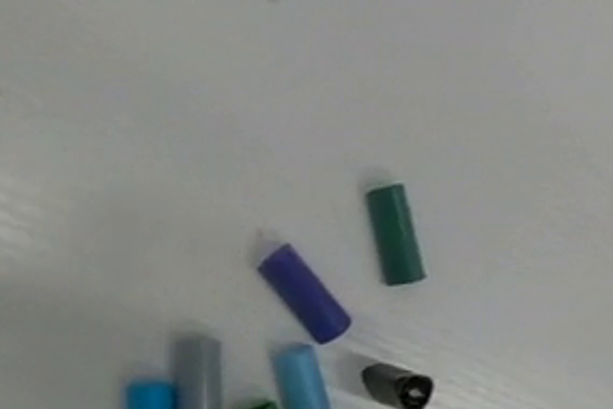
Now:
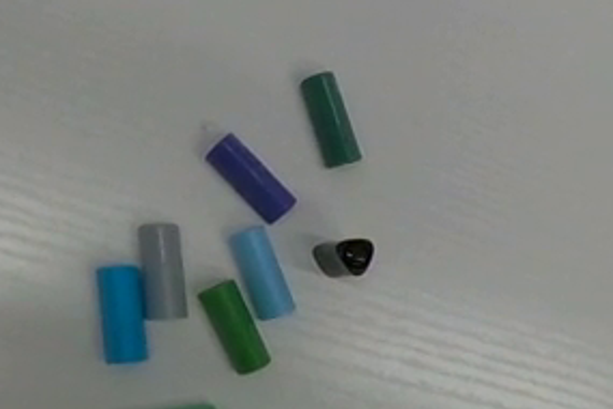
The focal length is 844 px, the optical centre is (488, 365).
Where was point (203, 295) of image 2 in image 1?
out of view
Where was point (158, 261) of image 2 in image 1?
[194, 379]
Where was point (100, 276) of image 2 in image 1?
[130, 393]
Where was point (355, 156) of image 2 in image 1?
[419, 275]
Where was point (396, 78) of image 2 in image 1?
[469, 190]
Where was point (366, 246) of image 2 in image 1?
[426, 383]
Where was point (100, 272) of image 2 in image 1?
[130, 388]
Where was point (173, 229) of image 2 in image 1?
[214, 344]
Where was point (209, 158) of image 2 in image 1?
[262, 268]
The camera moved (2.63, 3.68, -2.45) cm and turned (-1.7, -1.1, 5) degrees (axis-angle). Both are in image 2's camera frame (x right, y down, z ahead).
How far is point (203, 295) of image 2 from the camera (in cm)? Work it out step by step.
Same point in image 1: out of view, so can't triangulate
Depth ≈ 26.9 cm
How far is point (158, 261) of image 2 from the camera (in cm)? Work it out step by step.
Same point in image 1: (194, 379)
Lens distortion: small
Without the rotation = (194, 379) rotated by (1.7, 1.1, -5) degrees = (213, 379)
Shift in y = 379 − 261 = 118 px
Pixels from centre = 379 − 365 = 14 px
Depth = (focal length × move down − pixels from centre × move ahead) ÷ shift = (844 × 3.68 − 14 × (-2.45)) ÷ 118 = (3105.92 − (-34.3)) ÷ 118 = 3140.22 ÷ 118 = 26.6 cm
